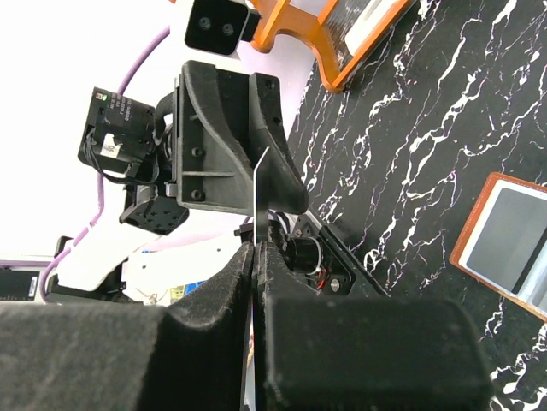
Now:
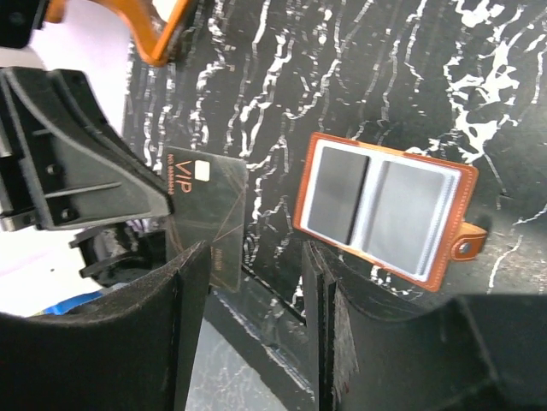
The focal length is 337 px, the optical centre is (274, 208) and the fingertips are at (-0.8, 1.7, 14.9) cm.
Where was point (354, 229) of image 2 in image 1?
[527, 278]
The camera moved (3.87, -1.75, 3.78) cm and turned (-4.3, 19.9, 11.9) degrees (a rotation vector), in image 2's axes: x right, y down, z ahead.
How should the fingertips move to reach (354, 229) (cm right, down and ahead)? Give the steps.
In image 1: (527, 278)
Lens distortion: small, but there's too little parallax to triangulate reliably
Depth ≈ 31.3 cm
Right of the camera = (x - centre x) * depth / focal length = (354 - 274) * 31.3 / 337 = 7.4 cm
Down from the camera = (y - centre y) * depth / focal length = (229 - 208) * 31.3 / 337 = 2.0 cm
From the fingertips = (right, down, depth) - fingertips = (7.4, 2.0, 31.3) - (-0.8, 1.7, 14.9) = (8.2, 0.3, 16.4) cm
Is that point where the fingertips would close? no
